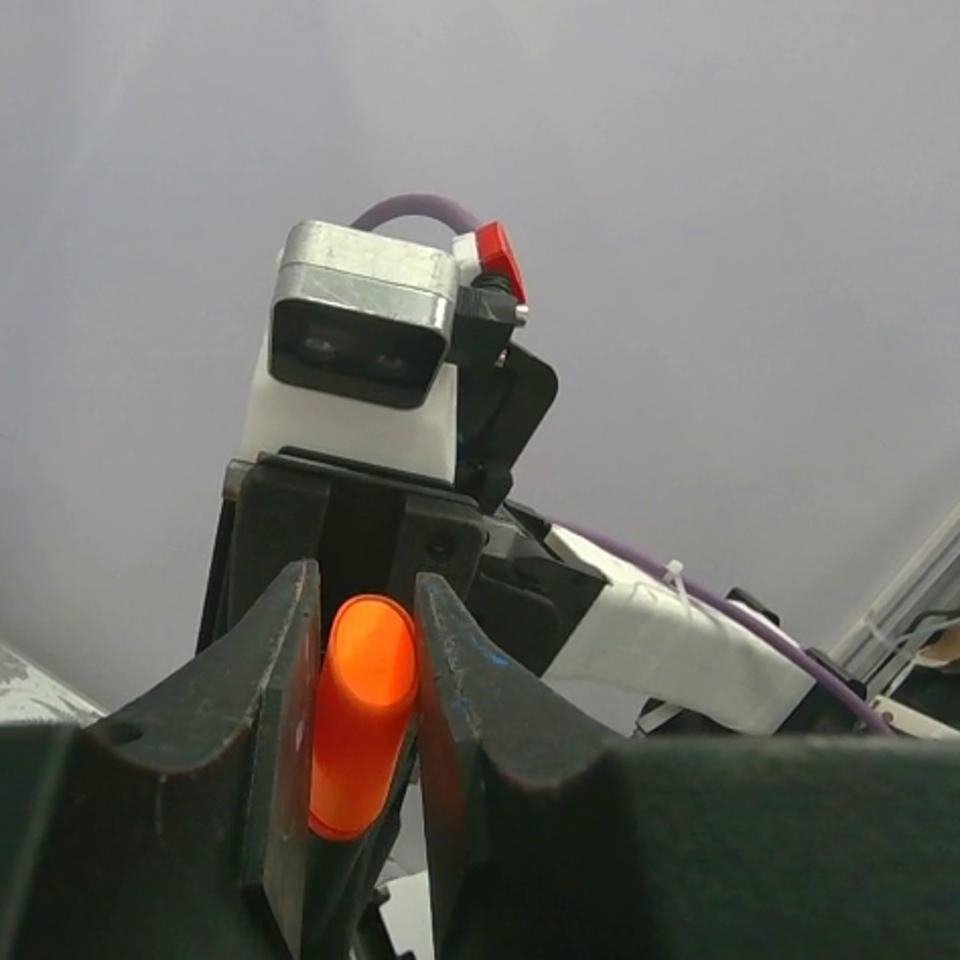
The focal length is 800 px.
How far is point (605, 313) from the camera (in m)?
0.641
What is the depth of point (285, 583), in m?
0.135
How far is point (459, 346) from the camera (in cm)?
19.8
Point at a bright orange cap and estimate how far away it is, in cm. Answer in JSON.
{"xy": [370, 670], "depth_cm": 11.8}
